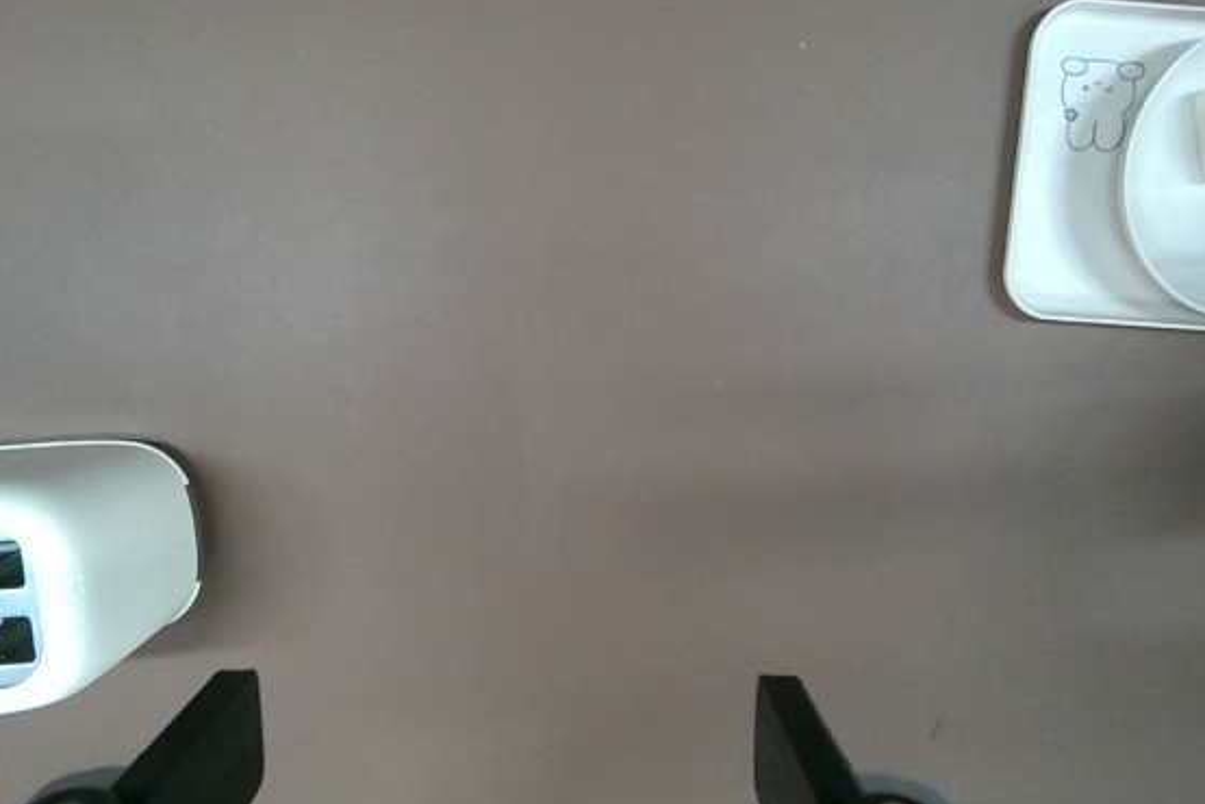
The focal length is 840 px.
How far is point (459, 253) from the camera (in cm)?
59.0
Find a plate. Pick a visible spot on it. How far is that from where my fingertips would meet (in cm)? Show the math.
Where the fingertips would meet: pixel (507, 725), depth ≈ 16.4 cm
Plate: pixel (1184, 224), depth ≈ 60.2 cm
Ahead = object depth - fingertip depth = 60.2 - 16.4 = 43.8 cm
Right of the fingertips ≈ 46.1 cm
Down from the fingertips ≈ -19.4 cm
Total distance = √(ahead² + right² + down²) = √(43.8² + 46.1² + (-19.4)²) = 66.5 cm
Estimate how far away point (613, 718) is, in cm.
62.7
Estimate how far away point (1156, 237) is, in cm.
60.2
